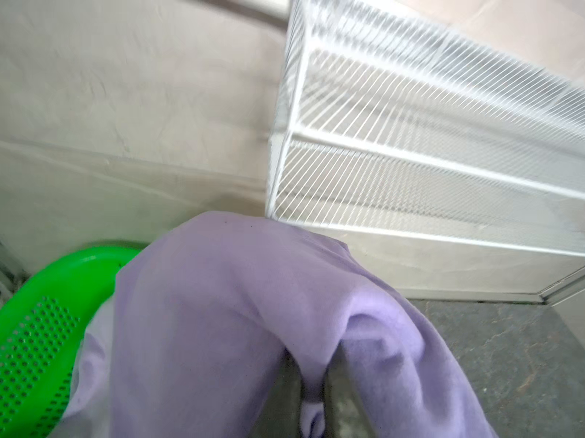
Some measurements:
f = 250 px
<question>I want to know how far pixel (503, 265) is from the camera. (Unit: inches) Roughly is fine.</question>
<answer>22</answer>
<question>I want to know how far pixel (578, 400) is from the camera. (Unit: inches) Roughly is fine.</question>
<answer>18</answer>
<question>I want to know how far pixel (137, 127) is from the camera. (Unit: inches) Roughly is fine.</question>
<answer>11</answer>
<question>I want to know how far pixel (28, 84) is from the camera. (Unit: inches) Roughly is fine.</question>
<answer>10</answer>
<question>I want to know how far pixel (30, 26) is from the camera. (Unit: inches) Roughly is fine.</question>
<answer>9</answer>
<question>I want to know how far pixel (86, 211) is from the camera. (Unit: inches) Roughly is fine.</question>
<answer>15</answer>
